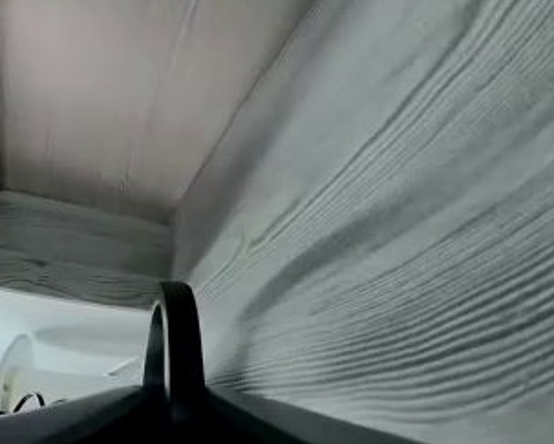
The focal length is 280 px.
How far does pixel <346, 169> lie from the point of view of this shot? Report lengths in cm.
15.7 centimetres

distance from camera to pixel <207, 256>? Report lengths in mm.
253 millimetres

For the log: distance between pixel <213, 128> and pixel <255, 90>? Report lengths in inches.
2.2 inches

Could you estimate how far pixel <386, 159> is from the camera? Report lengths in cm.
13.9 centimetres

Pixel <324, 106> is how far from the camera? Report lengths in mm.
179 millimetres

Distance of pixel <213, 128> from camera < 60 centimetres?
yes

